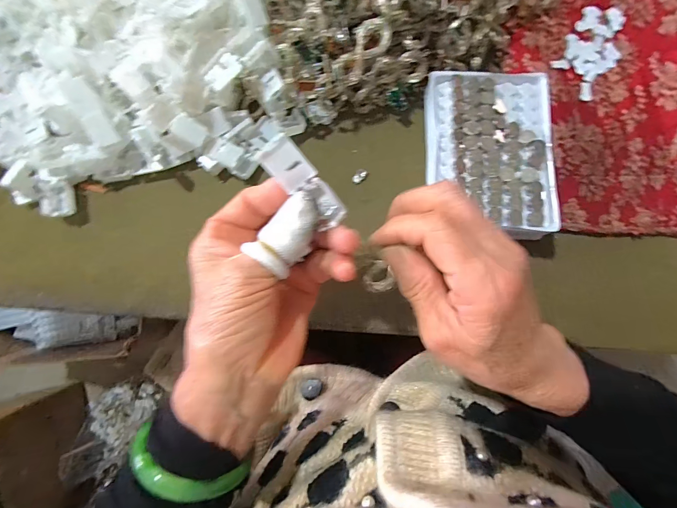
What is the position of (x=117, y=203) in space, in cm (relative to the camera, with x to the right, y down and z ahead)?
(-18.2, -4.1, 28.0)

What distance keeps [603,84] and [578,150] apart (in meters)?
0.072

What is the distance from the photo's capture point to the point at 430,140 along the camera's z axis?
273mm

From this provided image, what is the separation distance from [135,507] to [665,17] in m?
0.552

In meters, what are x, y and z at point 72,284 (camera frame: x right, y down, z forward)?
(-0.217, 0.025, 0.276)

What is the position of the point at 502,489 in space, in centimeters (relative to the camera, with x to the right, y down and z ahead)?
(9.2, 13.2, 18.7)

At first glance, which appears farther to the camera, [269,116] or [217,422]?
[269,116]

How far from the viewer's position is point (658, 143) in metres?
0.285

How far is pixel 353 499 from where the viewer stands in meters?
0.204

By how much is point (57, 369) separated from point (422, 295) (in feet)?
4.066

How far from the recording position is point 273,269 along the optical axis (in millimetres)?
169

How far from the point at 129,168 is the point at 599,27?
16.79 inches

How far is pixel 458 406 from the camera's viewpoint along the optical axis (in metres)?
0.287

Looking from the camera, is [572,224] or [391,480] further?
[572,224]

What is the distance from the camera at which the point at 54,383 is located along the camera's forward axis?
990 mm

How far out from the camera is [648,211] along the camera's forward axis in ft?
0.927

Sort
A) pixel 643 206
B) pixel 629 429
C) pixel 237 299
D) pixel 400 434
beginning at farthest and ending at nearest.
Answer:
1. pixel 643 206
2. pixel 629 429
3. pixel 400 434
4. pixel 237 299

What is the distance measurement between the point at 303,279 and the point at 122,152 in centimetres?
18.6

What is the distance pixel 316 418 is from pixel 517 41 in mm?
373

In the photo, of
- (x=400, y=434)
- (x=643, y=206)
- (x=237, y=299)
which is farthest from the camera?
(x=643, y=206)

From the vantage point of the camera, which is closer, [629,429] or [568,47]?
[629,429]

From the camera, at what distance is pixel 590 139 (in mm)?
282

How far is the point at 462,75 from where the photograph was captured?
0.877 feet
